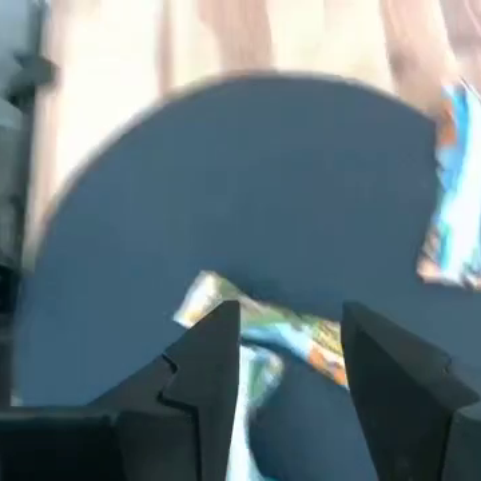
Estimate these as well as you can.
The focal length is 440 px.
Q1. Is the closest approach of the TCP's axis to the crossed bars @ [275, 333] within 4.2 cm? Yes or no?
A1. No.

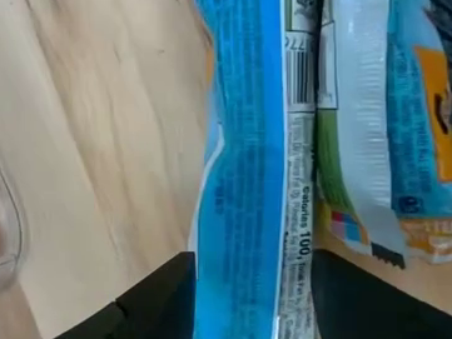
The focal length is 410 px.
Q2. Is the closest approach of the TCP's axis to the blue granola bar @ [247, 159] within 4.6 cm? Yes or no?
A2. Yes.

